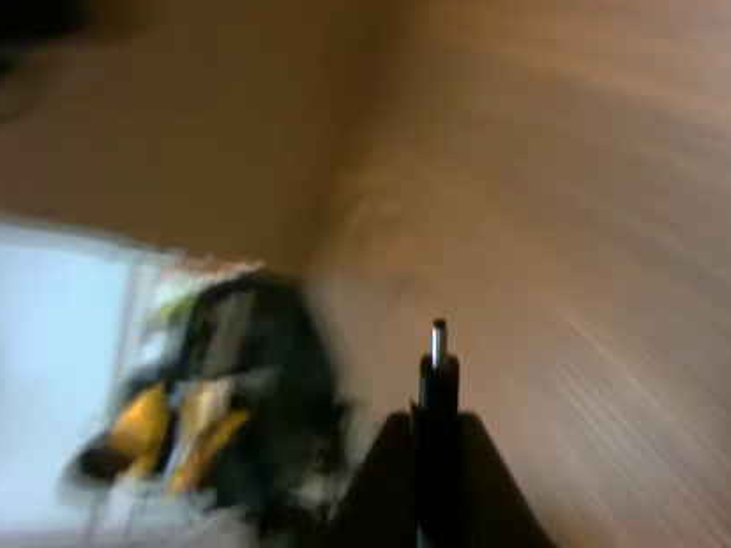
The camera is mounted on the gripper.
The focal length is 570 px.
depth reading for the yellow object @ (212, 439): 223.5 cm
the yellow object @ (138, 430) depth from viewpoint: 226.0 cm
